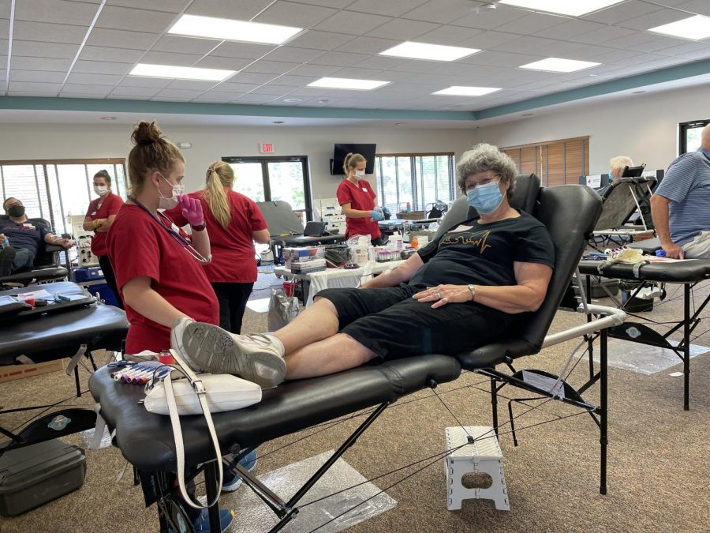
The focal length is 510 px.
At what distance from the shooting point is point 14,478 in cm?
178

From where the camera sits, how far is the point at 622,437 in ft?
6.70

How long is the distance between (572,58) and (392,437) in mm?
5738

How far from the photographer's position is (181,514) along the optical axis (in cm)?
108

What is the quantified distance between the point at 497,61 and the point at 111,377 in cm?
603

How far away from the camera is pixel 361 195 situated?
4.11 meters

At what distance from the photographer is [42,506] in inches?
72.1

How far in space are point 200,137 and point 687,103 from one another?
25.9 feet

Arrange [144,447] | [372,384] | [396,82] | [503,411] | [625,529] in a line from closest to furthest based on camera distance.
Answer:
[144,447] < [372,384] < [625,529] < [503,411] < [396,82]

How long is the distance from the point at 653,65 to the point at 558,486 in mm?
7055

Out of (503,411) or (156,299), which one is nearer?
(156,299)

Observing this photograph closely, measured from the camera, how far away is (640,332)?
2439mm

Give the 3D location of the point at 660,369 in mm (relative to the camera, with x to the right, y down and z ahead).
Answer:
(1670, 560, 2762)

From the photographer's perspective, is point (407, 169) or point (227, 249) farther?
point (407, 169)

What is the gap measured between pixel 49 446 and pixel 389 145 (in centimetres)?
958

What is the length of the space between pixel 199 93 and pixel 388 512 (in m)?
6.31

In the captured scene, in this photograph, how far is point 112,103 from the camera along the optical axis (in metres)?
6.74

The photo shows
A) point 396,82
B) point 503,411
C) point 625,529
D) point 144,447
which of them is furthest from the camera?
point 396,82

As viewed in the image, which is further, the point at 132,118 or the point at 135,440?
the point at 132,118

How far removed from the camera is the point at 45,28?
3971 millimetres

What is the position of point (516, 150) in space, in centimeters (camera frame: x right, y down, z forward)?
(349, -251, 1093)

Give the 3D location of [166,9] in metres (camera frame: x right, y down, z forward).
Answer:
(-1.41, -1.92, 3.79)

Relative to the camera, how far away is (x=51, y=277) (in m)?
3.26
